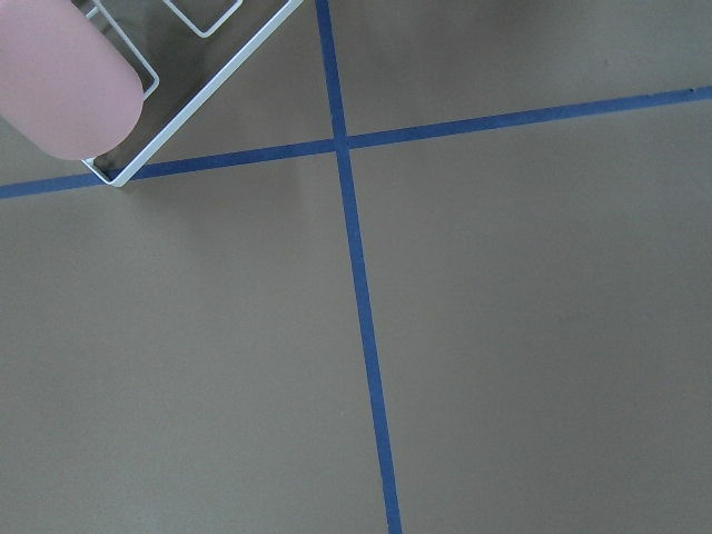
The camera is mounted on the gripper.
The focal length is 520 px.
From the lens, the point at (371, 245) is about 388 mm away.
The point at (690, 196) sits 386 mm from the camera.
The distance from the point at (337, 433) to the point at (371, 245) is 142 mm.
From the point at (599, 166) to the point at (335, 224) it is 202 mm.
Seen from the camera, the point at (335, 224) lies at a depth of 388 mm.
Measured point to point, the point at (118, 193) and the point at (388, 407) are 259 mm apart.
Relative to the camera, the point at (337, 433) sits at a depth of 386 mm.
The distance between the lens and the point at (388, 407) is 386 mm.
